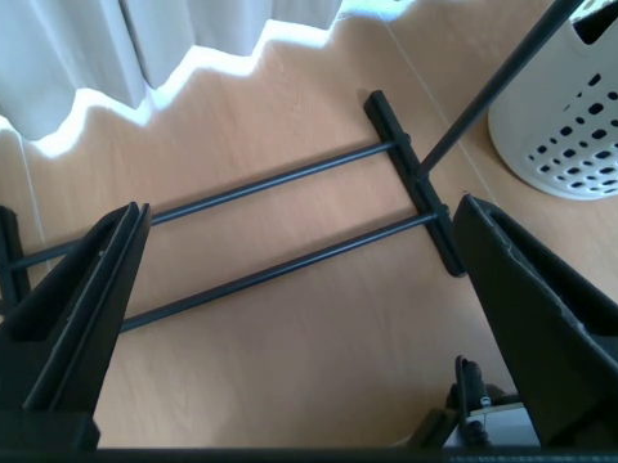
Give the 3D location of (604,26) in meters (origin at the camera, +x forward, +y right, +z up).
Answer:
(0.606, 0.398, 0.279)

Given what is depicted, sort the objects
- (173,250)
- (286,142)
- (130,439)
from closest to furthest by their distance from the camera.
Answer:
(130,439), (173,250), (286,142)

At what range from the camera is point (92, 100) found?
82.5 centimetres

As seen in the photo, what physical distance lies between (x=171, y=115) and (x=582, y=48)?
0.701m

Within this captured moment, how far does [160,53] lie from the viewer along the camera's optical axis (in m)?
0.771

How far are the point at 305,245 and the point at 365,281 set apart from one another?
0.412 ft

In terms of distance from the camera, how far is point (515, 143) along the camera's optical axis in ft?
2.749

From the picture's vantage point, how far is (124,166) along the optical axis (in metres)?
0.789

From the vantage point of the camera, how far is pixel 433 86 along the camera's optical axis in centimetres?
95.4

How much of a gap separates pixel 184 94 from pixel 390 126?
430mm

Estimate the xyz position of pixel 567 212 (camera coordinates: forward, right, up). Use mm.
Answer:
(883, 510, 37)

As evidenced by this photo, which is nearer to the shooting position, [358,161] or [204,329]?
[204,329]

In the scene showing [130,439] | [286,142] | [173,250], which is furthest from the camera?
[286,142]

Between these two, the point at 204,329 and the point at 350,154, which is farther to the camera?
the point at 350,154

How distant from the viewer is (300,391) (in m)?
0.695

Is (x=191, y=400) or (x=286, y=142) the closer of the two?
(x=191, y=400)

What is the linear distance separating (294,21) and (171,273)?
0.594 meters

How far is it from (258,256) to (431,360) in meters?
0.351

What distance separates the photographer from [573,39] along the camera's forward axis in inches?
25.16

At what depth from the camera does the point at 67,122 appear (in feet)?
2.645

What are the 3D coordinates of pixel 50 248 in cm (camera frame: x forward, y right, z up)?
(69.7, -45.3, -3.0)

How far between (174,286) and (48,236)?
0.826 feet

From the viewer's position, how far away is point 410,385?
724 mm
